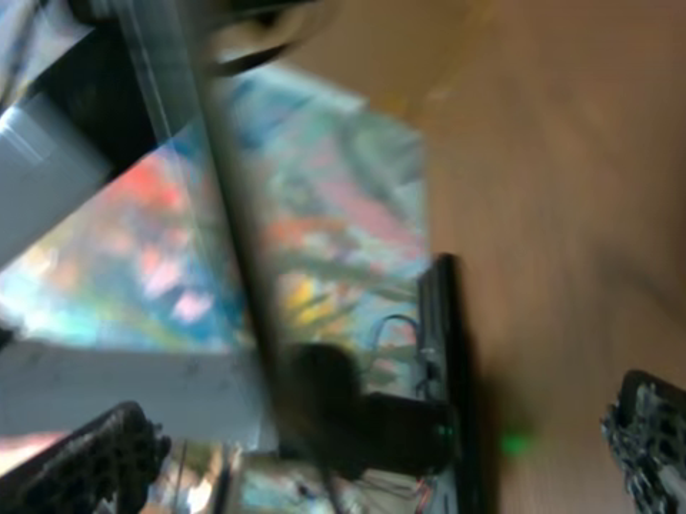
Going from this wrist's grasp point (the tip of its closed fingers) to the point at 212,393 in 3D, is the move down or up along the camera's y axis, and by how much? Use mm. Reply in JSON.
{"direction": "down", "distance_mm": 62}

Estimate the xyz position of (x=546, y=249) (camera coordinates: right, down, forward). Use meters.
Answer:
(0.168, -0.007, 0.374)

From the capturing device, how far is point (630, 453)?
3.42 inches

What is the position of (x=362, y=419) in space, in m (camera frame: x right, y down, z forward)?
(0.016, 0.128, 0.366)

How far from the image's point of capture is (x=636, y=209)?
296 mm

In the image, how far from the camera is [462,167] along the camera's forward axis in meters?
0.577

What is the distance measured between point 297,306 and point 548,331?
99.1cm

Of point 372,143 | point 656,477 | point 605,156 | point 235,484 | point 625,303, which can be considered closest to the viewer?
point 656,477

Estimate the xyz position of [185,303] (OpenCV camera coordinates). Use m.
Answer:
(-0.437, 0.129, 1.310)

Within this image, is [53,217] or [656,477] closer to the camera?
[656,477]

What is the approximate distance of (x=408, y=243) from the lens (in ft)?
3.510

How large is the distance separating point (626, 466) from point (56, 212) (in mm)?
269

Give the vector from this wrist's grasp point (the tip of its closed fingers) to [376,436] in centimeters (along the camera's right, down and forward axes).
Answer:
(2.2, 10.7, 27.0)

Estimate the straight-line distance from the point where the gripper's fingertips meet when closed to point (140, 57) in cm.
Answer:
19.8

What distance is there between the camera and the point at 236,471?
1.397 meters

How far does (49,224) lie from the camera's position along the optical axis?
252 mm

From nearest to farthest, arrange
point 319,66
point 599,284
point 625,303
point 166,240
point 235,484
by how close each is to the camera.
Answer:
1. point 625,303
2. point 599,284
3. point 319,66
4. point 166,240
5. point 235,484

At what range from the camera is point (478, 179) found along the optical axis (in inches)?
20.83

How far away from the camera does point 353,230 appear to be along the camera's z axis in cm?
104.9

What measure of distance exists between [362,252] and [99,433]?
1028 mm

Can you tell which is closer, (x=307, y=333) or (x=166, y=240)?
(x=166, y=240)

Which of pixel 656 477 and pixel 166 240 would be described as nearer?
pixel 656 477

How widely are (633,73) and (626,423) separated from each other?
1.116 feet

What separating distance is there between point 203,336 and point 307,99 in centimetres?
89.0

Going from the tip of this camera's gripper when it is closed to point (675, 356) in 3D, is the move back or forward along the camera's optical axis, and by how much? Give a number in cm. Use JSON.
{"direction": "forward", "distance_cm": 14.8}

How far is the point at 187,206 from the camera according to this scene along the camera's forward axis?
102.4 centimetres

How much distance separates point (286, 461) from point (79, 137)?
237mm
